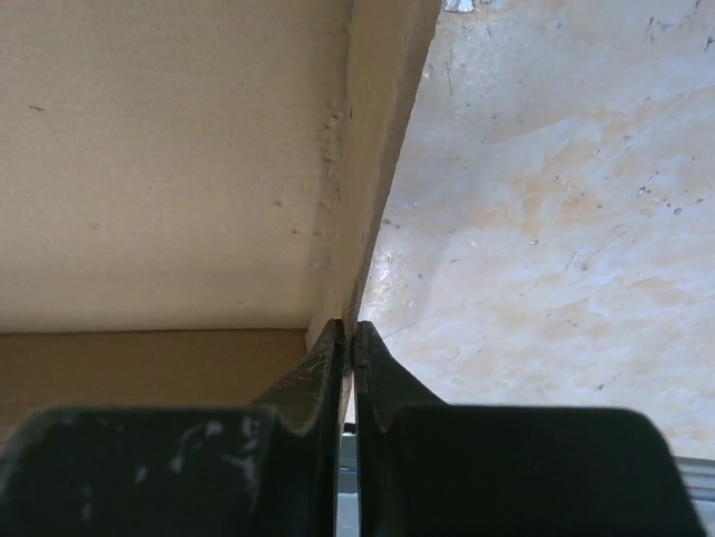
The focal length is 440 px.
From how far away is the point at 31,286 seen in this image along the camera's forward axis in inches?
7.41

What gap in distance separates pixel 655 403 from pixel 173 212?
315 millimetres

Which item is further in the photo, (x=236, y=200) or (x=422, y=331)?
(x=422, y=331)

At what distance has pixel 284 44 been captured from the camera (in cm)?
12.4

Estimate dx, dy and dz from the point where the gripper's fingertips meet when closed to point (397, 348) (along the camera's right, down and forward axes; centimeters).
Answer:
(2.6, 2.2, 9.3)

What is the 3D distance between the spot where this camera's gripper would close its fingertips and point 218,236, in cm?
6.6

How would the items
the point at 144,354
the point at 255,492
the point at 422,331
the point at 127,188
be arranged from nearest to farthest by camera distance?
the point at 255,492 → the point at 127,188 → the point at 144,354 → the point at 422,331

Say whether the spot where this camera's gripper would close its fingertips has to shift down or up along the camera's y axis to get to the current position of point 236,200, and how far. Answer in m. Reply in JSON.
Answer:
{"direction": "up", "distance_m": 0.046}

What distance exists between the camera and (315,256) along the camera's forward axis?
0.603ft

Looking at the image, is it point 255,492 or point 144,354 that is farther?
point 144,354

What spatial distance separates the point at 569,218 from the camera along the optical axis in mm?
174

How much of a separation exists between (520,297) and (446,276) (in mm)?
40

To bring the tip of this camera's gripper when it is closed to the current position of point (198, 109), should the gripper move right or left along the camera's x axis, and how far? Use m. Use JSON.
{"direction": "left", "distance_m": 0.046}

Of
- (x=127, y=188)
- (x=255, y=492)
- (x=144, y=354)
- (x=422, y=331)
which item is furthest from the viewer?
(x=422, y=331)

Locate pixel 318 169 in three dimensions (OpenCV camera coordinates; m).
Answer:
(-0.014, -0.036, 0.154)

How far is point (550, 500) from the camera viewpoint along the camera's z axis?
0.030 metres

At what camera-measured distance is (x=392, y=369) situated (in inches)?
3.83

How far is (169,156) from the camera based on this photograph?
5.81 inches

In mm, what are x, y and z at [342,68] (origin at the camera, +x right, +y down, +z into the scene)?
(-4, -60, 130)

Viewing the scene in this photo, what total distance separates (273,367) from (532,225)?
0.129m

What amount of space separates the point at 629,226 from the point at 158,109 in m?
0.181

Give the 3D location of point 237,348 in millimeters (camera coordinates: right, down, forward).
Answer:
(-57, 36, 208)

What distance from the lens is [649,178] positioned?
0.160 meters

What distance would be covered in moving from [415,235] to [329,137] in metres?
0.057

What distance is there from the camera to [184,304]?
0.200 metres

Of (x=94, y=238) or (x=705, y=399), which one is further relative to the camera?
(x=705, y=399)

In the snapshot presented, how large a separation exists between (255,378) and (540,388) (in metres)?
0.179
